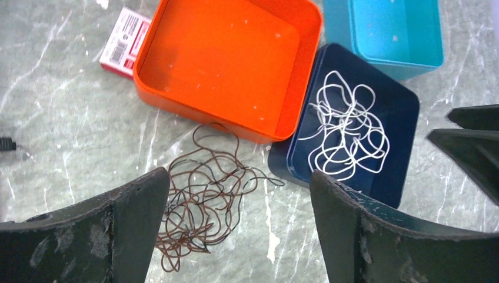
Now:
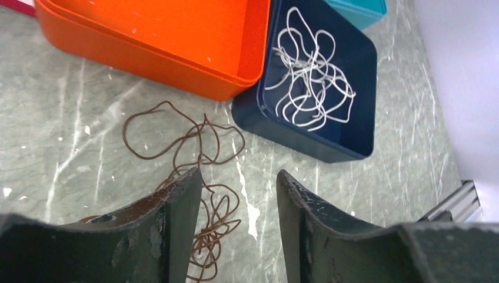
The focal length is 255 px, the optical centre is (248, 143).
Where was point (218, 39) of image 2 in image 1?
[264, 89]
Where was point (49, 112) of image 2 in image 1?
[132, 148]
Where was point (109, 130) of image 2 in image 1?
[170, 163]
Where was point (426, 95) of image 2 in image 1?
hidden
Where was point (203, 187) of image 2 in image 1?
[235, 214]
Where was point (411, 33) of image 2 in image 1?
[483, 72]
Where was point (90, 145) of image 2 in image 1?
hidden
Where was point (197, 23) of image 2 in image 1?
[248, 76]
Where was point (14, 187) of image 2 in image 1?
hidden
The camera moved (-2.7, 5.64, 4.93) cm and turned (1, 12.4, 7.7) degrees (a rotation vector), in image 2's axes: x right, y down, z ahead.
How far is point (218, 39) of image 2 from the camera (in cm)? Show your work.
In image 1: (264, 89)
Lens distortion: small
With the camera's turn undone = (264, 89) rotated by (-1, -12.4, -7.7) degrees = (201, 95)
Parallax in y = 95 - 39 = 56 px
Pixels from centre = 95 - 143 = -48 px
Depth = (focal length * move down - pixels from centre * move ahead) / parallax = (255 * 5.64 - (-48) * 4.93) / 56 = (1438.2 - (-236.64)) / 56 = 1674.84 / 56 = 29.9 cm
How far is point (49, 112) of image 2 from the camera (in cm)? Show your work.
In image 1: (132, 148)
Lens distortion: small
With the camera's turn undone = (132, 148) rotated by (-1, -12.4, -7.7) degrees = (59, 175)
Parallax in y = 175 - 112 = 63 px
Pixels from centre = 175 - 143 = 32 px
Depth = (focal length * move down - pixels from centre * move ahead) / parallax = (255 * 5.64 - 32 * 4.93) / 63 = (1438.2 - 157.76) / 63 = 1280.44 / 63 = 20.3 cm
